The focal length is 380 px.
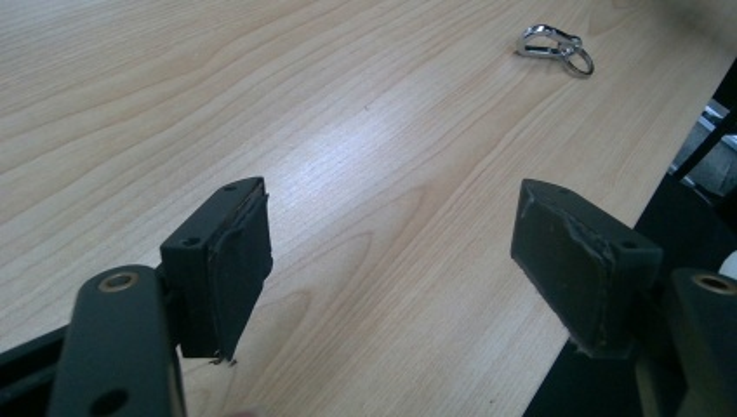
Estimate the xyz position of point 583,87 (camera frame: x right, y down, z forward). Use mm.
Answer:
(149, -84, 260)

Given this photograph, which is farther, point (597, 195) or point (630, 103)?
point (630, 103)

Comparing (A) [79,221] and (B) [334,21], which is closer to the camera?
(A) [79,221]

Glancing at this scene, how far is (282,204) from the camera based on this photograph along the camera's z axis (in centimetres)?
17.2

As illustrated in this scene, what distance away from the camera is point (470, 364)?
6.41 inches

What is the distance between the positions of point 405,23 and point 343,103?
3.28 inches

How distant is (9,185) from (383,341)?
16.2cm

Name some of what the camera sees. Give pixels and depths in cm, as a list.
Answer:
- clip (553, 46): 27.2 cm

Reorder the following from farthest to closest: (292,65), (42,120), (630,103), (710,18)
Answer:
(710,18) → (630,103) → (292,65) → (42,120)

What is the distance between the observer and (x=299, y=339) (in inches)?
5.91

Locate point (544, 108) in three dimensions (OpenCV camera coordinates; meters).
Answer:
(0.113, -0.065, 0.242)

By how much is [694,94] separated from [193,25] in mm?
357

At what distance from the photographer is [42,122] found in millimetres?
161

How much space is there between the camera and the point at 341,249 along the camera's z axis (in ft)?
0.558

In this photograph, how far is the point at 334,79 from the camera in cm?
21.0

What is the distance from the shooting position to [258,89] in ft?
0.640

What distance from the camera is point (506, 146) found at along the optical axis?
22.0 centimetres

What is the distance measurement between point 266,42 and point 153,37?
57 mm
